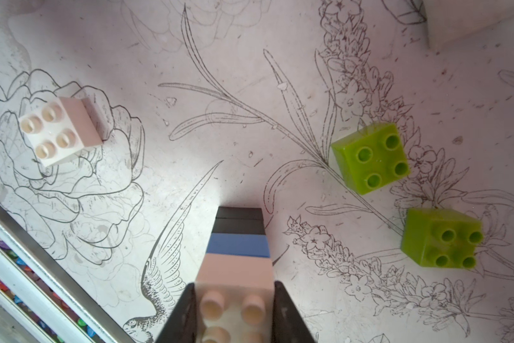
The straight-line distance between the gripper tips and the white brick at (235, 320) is 11 mm.
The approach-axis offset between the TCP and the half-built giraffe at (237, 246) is 21 mm.
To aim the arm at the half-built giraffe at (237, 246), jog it 1 mm right and 6 mm up.
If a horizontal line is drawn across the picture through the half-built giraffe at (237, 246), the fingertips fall below it.
